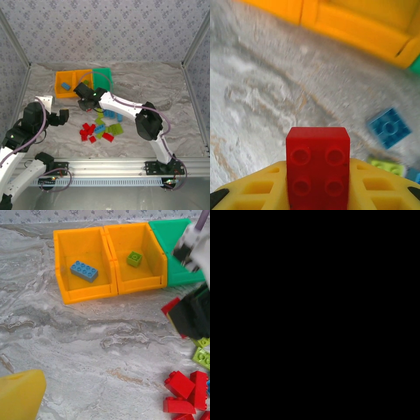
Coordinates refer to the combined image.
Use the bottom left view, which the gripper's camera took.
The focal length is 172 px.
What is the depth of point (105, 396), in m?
0.31
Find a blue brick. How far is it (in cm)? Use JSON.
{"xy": [84, 270], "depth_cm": 42.3}
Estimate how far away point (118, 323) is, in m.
0.39
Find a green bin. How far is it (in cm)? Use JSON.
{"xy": [180, 275], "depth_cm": 41.0}
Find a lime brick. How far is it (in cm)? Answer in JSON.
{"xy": [134, 258], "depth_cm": 45.5}
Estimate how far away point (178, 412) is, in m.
0.28
